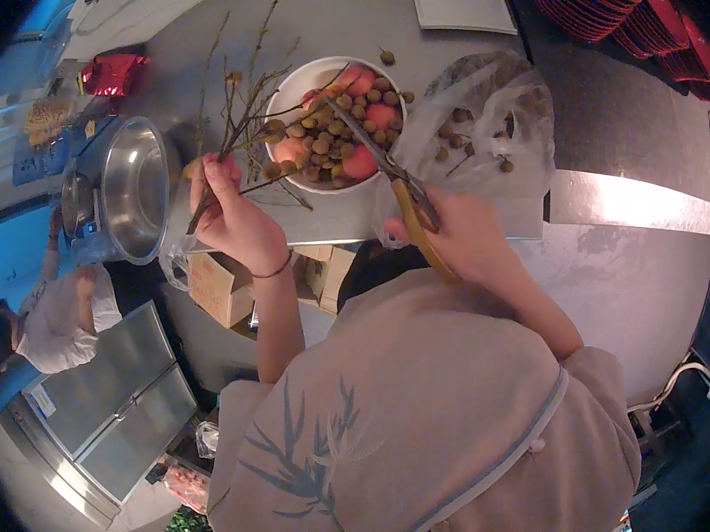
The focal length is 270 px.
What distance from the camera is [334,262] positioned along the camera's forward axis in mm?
1172

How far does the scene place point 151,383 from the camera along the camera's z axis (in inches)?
59.67

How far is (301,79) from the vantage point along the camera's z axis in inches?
15.02

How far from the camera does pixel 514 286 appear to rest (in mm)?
235

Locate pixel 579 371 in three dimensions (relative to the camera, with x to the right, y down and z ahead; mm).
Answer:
(238, 112, 200)

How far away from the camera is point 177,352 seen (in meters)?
1.927

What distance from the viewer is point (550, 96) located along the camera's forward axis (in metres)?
0.336

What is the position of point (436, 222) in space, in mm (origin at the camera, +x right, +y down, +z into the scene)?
(74, -40, 240)

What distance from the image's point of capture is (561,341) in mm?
231

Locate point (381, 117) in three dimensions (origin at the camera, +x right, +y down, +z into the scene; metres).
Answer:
(0.040, -0.234, 0.383)

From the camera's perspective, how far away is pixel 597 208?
1.311 ft

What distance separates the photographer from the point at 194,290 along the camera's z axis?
1.181 metres
